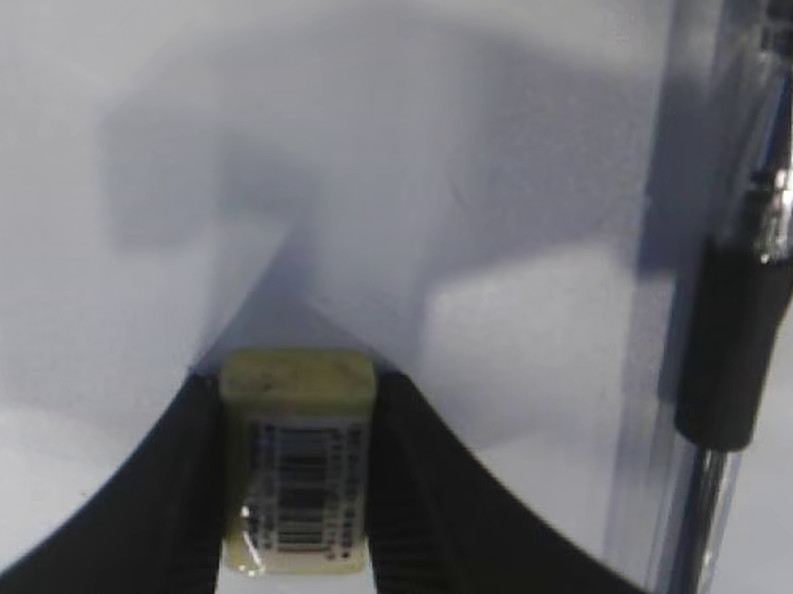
Set the gripper width for the eraser: how wide is it? -> 0.8 inches
Depth estimate for the eraser, please. -> 4.3 inches
What's the biggest dimension of the eraser? -> 1.3 inches
